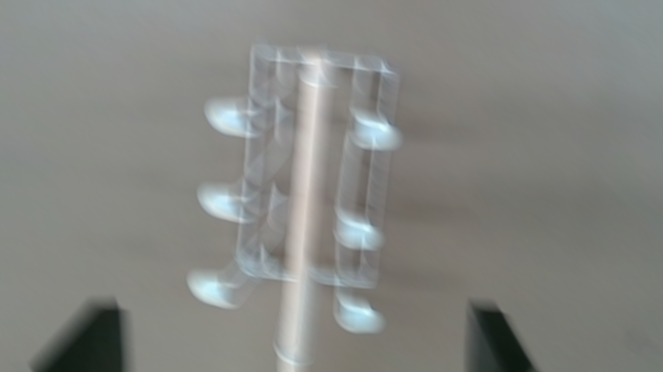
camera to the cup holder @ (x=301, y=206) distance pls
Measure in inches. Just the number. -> 16.9
